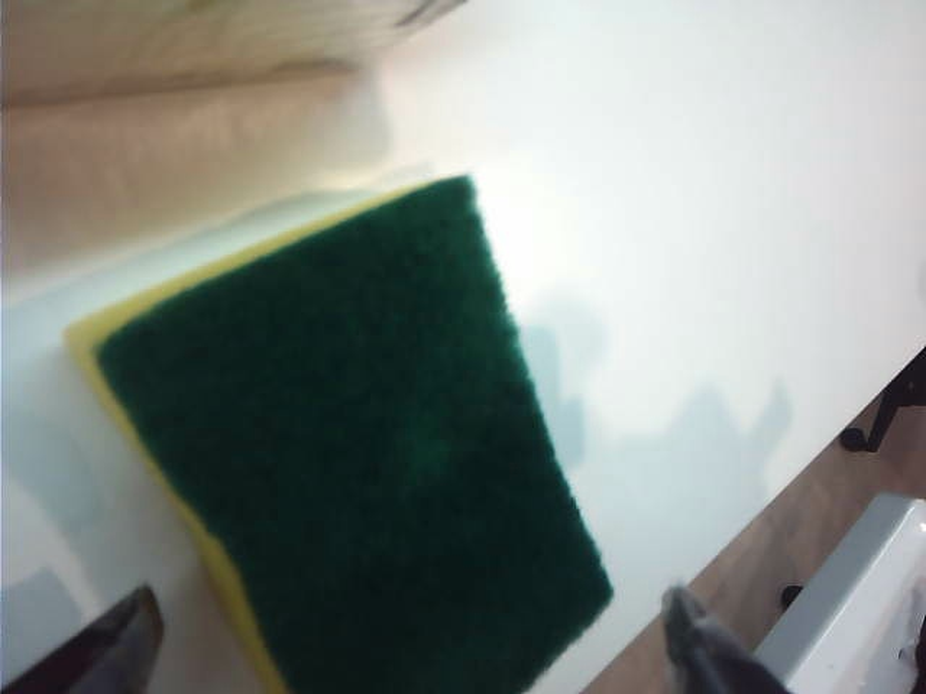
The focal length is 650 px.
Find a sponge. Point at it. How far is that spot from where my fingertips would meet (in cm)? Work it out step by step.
Where the fingertips would meet: at (411, 612), depth ≈ 9.5 cm
Sponge: at (360, 463), depth ≈ 11.2 cm
Forward = object depth - fingertip depth = 11.2 - 9.5 = 1.7 cm
Right of the fingertips ≈ -1.0 cm
Down from the fingertips ≈ -1.8 cm
Total distance = √(forward² + right² + down²) = √(1.7² + (-1.0)² + (-1.8)²) = 2.7 cm
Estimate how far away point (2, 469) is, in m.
0.104
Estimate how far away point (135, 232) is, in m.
0.113
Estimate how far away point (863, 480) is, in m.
2.077
